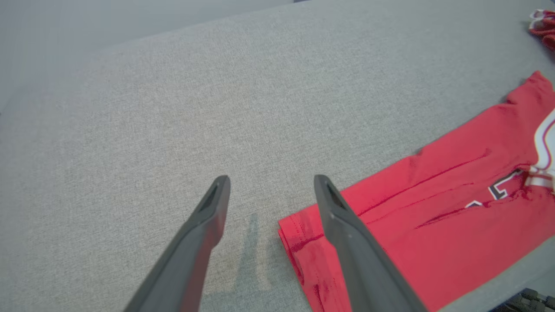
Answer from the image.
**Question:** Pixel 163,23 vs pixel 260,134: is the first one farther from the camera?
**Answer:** yes

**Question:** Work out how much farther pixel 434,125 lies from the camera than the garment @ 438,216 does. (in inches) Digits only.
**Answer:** 1.7

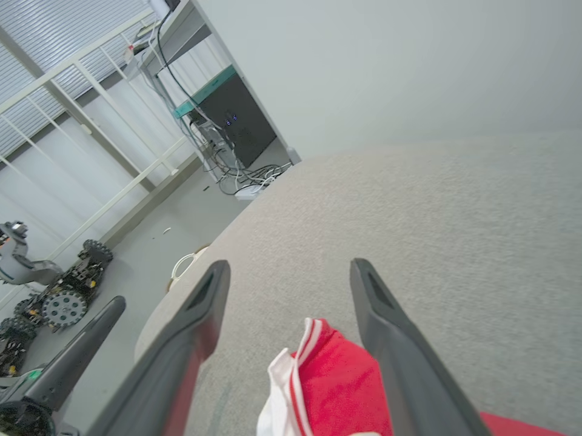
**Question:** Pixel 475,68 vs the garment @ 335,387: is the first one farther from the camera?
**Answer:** yes

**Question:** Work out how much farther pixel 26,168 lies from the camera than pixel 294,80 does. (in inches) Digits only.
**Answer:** 31.0

